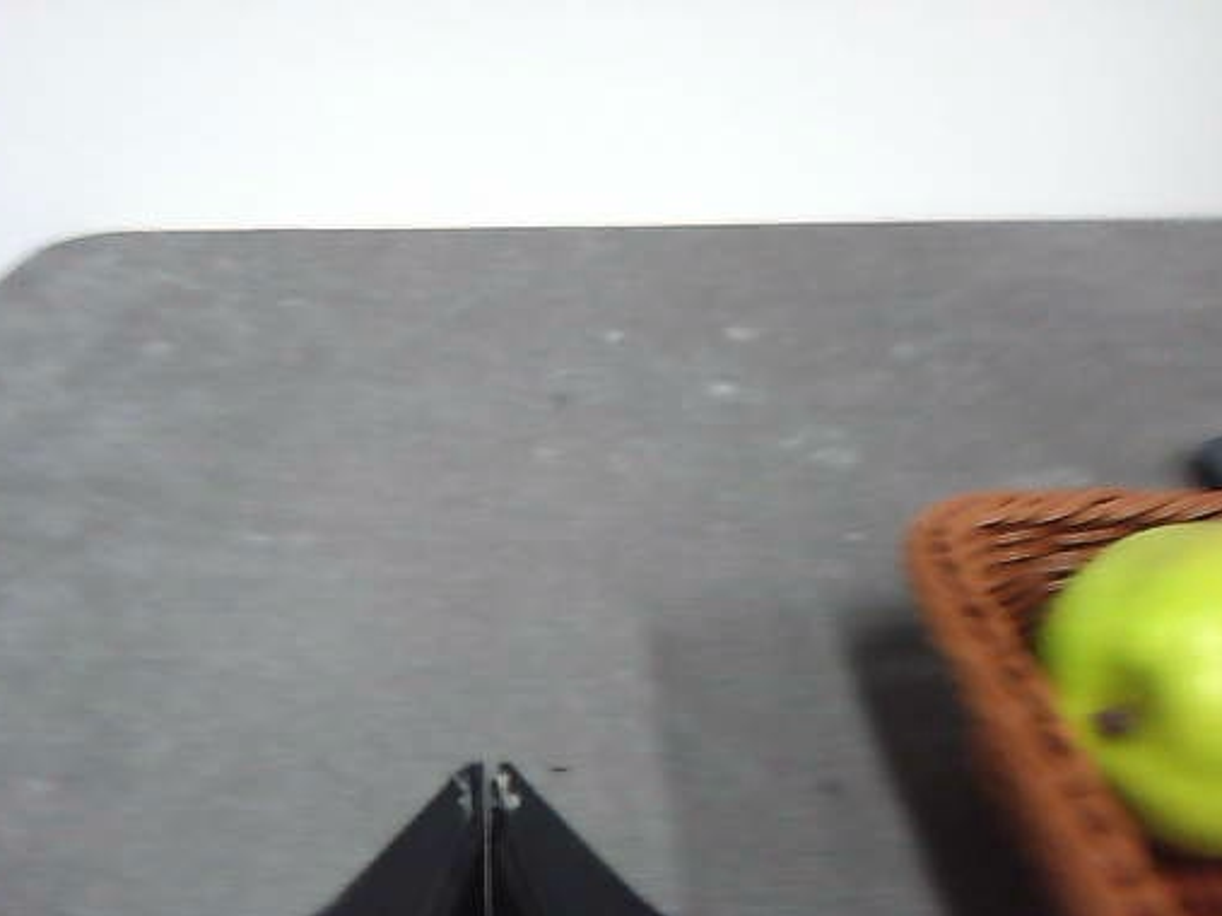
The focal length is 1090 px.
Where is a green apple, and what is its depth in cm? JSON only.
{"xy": [1158, 676], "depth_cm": 22.5}
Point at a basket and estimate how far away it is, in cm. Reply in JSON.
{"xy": [1001, 700], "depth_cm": 22.6}
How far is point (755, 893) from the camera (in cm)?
26.6
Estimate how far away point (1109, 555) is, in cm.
25.4
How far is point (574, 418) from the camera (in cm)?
48.9
